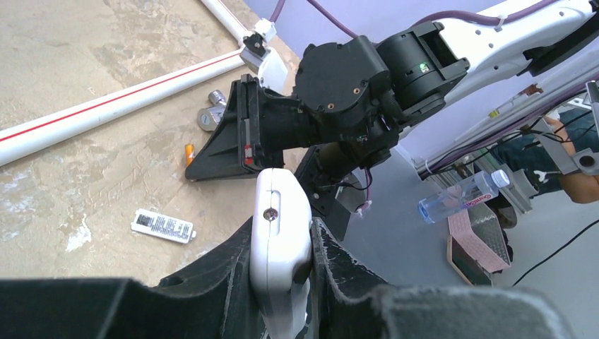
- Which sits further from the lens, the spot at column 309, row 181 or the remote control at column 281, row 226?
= spot at column 309, row 181
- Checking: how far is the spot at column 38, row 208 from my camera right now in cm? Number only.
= 25.2
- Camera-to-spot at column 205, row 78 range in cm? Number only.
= 43.3
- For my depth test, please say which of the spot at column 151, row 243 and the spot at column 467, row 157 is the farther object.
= spot at column 467, row 157
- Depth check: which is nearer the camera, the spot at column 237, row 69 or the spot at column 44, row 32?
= spot at column 44, row 32
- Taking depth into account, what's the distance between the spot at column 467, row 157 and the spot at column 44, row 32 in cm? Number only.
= 81.4
